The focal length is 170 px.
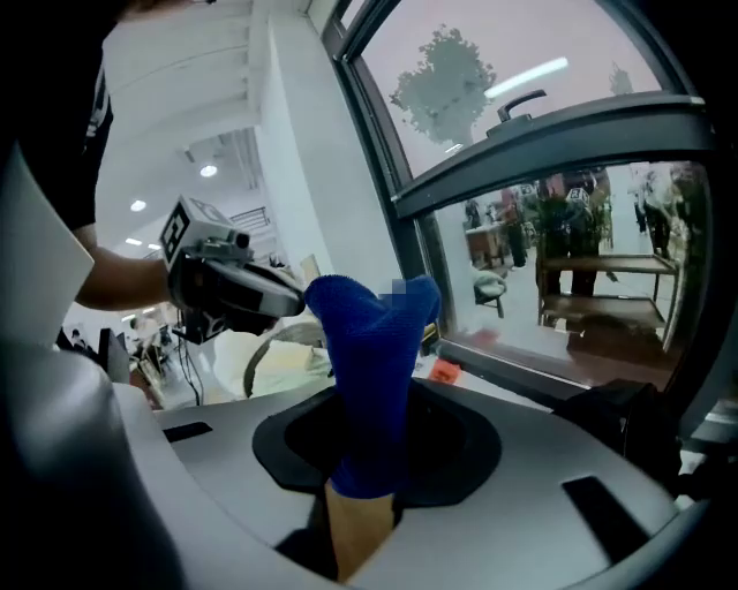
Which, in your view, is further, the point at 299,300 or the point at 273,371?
the point at 273,371

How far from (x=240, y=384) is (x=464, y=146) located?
144.6 cm

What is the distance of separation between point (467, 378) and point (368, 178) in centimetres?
85.2

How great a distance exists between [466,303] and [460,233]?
0.388m

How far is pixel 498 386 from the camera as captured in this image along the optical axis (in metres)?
0.488

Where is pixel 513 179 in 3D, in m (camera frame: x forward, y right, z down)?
(0.279, 0.299, -0.249)

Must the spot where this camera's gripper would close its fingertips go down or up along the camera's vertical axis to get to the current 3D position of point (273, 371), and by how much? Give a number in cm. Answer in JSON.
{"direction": "down", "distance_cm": 29.2}

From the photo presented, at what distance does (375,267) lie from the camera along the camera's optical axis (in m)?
0.634

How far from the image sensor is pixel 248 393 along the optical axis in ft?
2.128

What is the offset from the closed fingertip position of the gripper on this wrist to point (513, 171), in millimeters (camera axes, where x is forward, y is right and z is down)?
(157, 296, -311)

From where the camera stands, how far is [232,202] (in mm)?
3285

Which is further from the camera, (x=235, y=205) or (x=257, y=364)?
(x=235, y=205)

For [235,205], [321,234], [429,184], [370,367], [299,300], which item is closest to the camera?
[370,367]

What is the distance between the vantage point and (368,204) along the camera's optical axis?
1.962 ft

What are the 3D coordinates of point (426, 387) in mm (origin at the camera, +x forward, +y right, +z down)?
(81, 25, 49)

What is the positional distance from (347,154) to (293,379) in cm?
90.2

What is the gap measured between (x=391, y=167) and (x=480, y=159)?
34.8 centimetres

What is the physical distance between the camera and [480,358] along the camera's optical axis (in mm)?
595

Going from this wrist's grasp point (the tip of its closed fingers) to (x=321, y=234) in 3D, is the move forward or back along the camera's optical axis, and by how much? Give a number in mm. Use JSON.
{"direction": "forward", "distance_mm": 428}

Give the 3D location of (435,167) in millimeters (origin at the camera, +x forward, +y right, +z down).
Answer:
(414, 165, -354)

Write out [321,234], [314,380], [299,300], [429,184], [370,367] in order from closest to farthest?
1. [370,367]
2. [299,300]
3. [429,184]
4. [321,234]
5. [314,380]

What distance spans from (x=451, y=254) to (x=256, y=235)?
519.7 cm

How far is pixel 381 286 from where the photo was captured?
0.652m

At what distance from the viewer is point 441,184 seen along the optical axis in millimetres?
427

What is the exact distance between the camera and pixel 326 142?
50.0 cm

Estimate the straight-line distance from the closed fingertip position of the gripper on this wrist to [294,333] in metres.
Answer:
0.907
